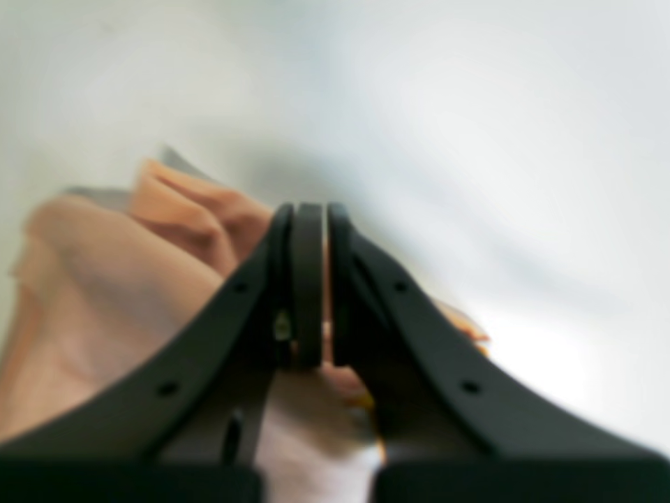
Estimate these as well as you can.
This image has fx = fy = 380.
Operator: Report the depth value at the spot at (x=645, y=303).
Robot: 10.1 cm
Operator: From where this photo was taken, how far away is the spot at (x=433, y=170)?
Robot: 10.8 cm
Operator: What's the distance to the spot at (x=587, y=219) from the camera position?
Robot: 10.1 cm
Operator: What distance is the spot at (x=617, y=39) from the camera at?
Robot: 9.3 cm
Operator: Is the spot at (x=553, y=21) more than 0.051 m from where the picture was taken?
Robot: yes
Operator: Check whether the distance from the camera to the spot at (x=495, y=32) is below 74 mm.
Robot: no
